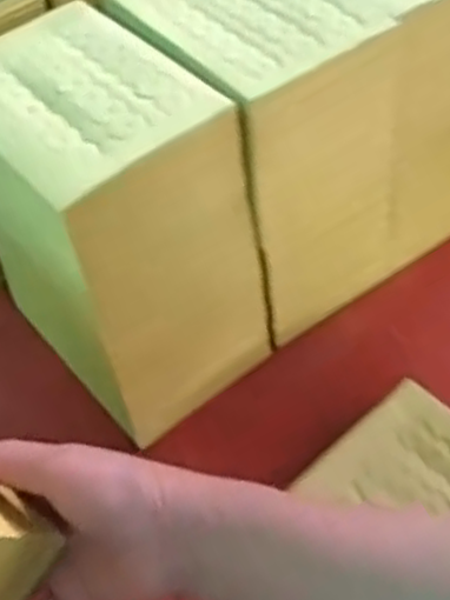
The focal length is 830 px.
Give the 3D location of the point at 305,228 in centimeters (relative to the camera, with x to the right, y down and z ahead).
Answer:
(5.8, -5.1, 59.7)

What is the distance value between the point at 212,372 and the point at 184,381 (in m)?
0.024

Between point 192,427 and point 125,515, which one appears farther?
point 192,427

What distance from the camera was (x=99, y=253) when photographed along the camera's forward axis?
1.466ft

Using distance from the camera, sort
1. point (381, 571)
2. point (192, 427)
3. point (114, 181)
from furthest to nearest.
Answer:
point (192, 427), point (114, 181), point (381, 571)

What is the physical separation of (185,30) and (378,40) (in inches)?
4.55

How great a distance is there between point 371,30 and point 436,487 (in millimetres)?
269

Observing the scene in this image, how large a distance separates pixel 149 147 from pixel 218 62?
0.075 m

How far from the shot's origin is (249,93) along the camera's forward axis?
0.455 metres

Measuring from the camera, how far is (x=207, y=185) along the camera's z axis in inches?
18.79

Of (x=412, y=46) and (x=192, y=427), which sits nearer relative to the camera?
(x=412, y=46)

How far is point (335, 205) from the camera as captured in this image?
58.7 centimetres

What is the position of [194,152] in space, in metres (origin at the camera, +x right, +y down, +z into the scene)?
(-0.017, -0.081, 0.453)

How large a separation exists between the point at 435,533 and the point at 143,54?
297mm

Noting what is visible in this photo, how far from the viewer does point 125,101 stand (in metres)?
0.452

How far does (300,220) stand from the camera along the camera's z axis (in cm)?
59.1

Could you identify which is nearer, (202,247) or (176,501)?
(176,501)

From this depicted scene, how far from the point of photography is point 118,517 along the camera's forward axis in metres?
0.394

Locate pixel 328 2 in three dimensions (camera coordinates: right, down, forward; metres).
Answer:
(0.064, -0.183, 0.500)

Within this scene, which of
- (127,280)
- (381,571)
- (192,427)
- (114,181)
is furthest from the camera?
(192,427)

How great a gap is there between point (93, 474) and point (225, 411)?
0.678 feet

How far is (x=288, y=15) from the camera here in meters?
0.490

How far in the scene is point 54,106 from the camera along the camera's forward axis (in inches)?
18.00
